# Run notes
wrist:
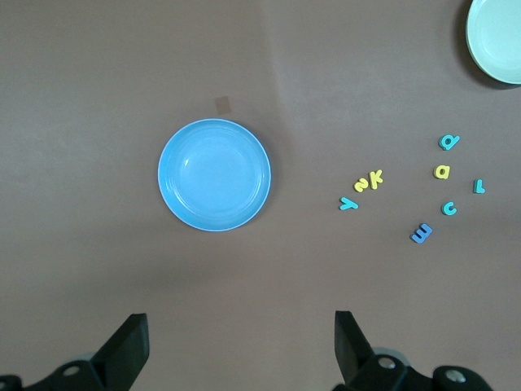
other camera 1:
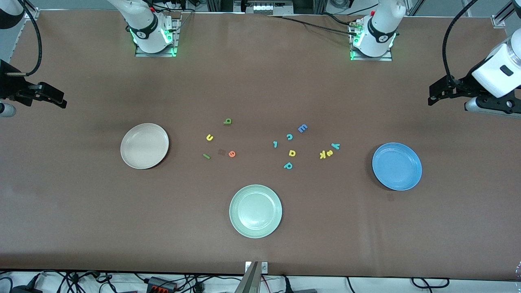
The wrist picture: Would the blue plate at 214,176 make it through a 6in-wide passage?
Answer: No
